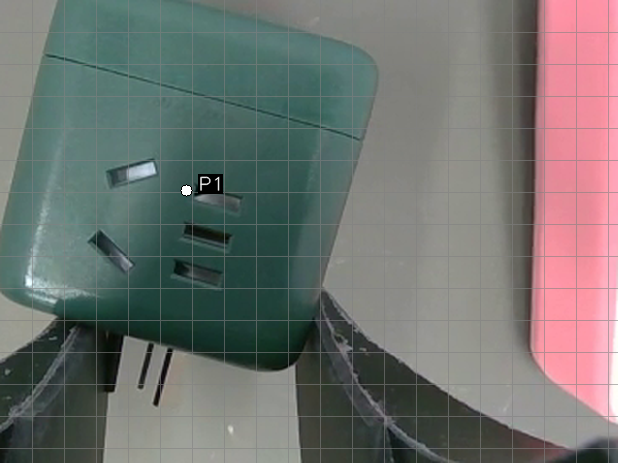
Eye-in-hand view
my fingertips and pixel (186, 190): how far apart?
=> 4.4 centimetres
